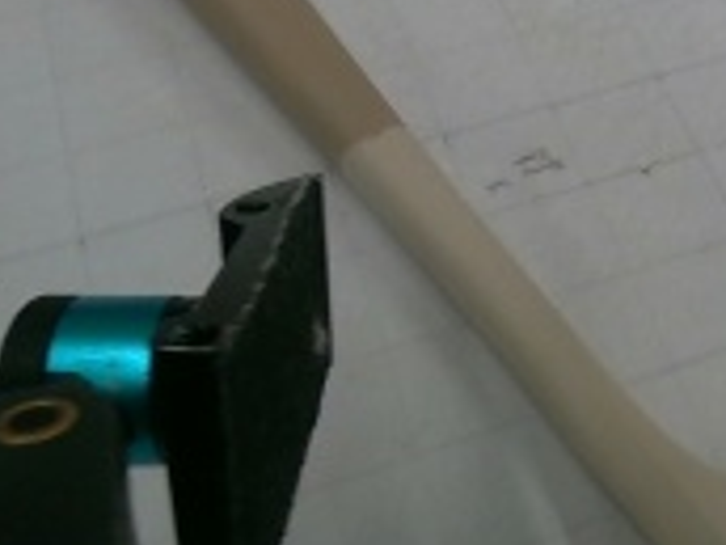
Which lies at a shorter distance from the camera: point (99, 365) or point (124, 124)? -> point (99, 365)
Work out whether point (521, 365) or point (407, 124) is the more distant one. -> point (407, 124)
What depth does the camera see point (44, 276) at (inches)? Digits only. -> 6.9
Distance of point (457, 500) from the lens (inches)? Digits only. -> 6.0
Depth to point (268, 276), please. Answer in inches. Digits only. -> 3.3
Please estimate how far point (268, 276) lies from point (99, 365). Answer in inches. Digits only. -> 0.6
